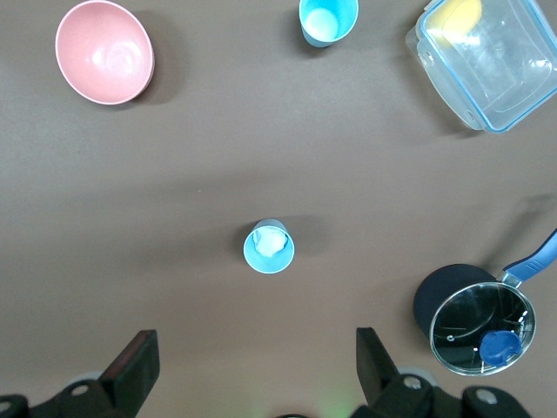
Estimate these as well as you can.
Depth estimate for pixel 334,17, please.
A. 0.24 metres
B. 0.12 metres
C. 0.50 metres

C. 0.50 metres

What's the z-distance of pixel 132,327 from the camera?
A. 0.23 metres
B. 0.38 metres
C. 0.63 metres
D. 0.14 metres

C. 0.63 metres

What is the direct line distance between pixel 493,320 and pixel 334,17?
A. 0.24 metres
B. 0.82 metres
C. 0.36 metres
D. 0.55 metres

D. 0.55 metres

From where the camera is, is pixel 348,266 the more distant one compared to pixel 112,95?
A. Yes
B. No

A. Yes

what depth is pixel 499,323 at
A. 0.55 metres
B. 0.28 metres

A. 0.55 metres

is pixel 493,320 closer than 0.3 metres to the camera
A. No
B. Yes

A. No

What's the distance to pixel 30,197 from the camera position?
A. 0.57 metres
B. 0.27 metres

A. 0.57 metres

